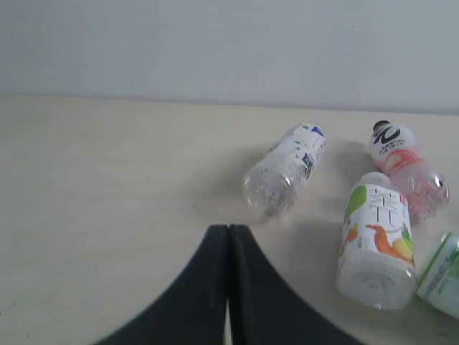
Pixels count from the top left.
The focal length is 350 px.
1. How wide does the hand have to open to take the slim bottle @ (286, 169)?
It's about 2.3 in across.
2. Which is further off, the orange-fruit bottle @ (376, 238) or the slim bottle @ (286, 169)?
the slim bottle
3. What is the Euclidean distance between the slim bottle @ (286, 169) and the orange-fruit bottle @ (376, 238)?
Around 4.8 in, point to point.
